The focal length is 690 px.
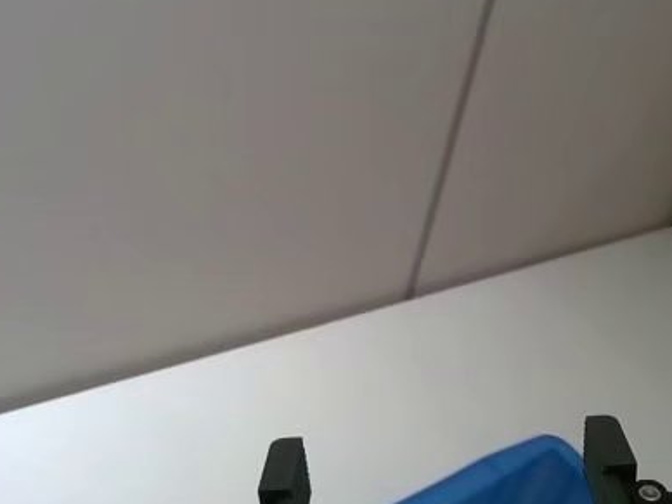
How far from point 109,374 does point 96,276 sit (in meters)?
0.079

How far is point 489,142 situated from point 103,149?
0.297 m

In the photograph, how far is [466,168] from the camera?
1.772 feet

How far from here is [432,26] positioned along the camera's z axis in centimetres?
44.0

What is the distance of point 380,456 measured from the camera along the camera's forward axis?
0.440m

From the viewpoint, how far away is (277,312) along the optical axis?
51.4 centimetres

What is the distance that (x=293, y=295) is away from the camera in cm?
51.2

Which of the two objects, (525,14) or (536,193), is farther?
(536,193)

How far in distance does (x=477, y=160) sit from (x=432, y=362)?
16.5 cm

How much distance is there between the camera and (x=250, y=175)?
429mm

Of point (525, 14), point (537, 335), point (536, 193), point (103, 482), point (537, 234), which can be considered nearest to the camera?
point (103, 482)

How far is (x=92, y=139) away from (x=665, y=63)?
519mm

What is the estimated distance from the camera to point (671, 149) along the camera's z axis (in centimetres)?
71.0

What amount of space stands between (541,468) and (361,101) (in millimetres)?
249

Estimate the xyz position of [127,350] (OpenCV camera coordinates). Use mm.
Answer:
(-131, 62, 455)

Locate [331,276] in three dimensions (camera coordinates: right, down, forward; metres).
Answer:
(-0.002, 0.018, 0.523)

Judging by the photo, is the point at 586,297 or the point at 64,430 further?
the point at 586,297

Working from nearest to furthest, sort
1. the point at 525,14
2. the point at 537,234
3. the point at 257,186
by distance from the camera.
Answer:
the point at 257,186, the point at 525,14, the point at 537,234

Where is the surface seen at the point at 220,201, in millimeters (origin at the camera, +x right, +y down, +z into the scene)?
(-69, -31, 428)

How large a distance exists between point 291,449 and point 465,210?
41.9cm

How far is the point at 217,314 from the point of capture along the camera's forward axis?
0.481 meters

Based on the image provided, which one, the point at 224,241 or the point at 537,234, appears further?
the point at 537,234

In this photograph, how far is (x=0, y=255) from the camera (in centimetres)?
37.3
